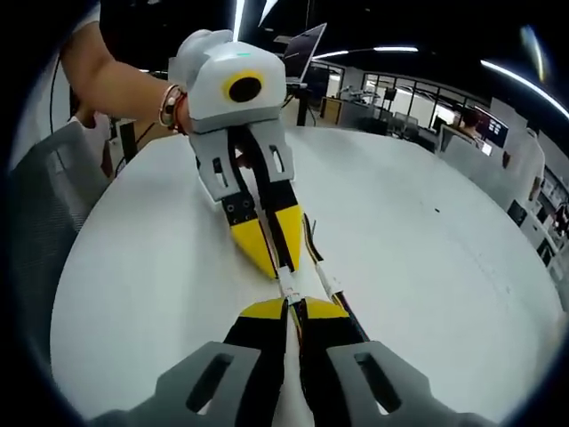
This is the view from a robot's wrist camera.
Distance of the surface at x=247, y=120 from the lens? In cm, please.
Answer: Maybe 13.7cm.
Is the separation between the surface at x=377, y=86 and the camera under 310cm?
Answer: no
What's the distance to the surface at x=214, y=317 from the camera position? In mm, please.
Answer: That's 115mm.
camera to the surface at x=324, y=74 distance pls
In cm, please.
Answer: It's about 475.7cm away.
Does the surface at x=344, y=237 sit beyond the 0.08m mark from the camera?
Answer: yes
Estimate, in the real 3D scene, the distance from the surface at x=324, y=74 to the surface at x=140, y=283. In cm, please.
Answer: Best guess: 669.1cm.
